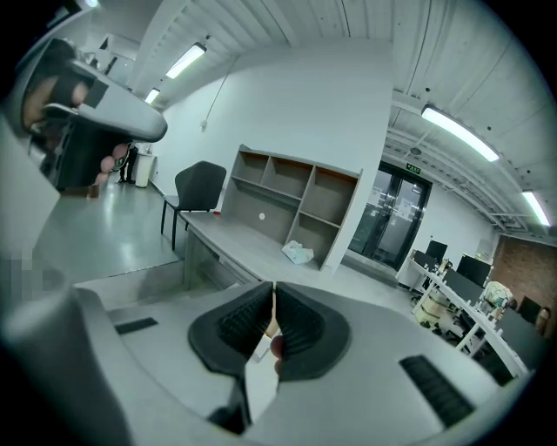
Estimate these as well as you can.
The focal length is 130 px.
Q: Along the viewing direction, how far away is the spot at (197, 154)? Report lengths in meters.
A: 1.45 m
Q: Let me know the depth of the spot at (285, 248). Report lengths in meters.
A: 0.77 m
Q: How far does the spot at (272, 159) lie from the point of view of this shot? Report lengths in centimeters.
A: 85 cm
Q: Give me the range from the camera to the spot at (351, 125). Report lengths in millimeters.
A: 681 mm
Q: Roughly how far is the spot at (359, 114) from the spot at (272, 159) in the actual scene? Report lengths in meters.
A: 0.68 m
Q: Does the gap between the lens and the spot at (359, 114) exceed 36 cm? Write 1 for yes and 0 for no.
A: 1
